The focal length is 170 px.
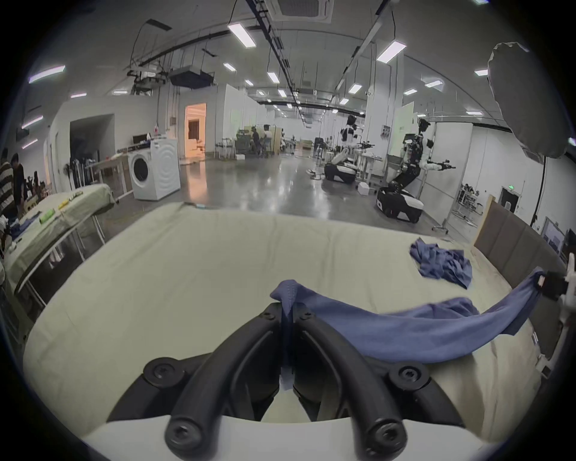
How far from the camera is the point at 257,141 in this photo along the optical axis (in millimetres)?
5691

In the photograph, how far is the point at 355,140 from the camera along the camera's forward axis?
3.441 metres

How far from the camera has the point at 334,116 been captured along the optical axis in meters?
5.493

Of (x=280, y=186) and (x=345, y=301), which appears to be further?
(x=280, y=186)

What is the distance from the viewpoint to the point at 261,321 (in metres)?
0.084

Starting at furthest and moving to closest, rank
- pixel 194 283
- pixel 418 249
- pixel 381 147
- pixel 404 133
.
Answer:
pixel 381 147 → pixel 404 133 → pixel 418 249 → pixel 194 283

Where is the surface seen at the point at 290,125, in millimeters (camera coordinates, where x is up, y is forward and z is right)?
(4175, 5874, 105)

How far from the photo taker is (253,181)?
309.8 cm

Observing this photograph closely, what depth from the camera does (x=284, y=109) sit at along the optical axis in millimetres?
5577

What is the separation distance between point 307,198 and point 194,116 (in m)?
6.435

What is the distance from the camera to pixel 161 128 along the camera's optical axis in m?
4.602

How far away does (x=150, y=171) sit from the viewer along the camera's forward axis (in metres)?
1.655

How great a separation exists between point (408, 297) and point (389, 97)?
21.228ft

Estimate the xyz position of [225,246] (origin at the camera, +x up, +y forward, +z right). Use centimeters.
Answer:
(-4.5, 49.5, -19.0)

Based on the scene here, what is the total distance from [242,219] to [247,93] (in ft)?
24.318

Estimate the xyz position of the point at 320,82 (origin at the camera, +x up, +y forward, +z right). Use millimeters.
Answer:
(5970, 5022, 1308)

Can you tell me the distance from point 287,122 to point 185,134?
4.163 metres

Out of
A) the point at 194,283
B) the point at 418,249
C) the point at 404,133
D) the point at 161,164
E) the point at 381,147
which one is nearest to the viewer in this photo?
the point at 194,283

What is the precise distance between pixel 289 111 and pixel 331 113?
1618mm

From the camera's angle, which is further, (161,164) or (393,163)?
(393,163)

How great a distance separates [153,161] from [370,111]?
6015 millimetres

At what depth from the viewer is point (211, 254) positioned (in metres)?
0.455
